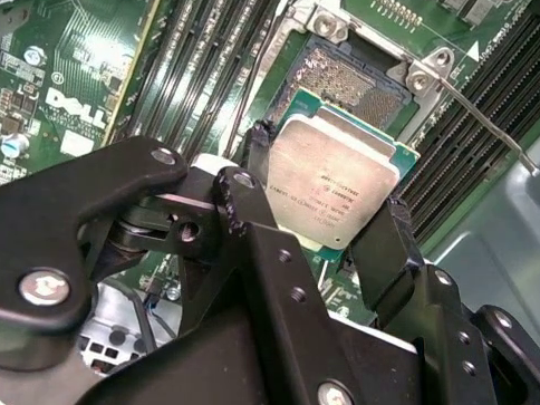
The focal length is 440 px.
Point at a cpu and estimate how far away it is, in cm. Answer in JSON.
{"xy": [337, 170], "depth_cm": 14.4}
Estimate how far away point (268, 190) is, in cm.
14.8
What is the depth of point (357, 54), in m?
0.182
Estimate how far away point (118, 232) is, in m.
0.099
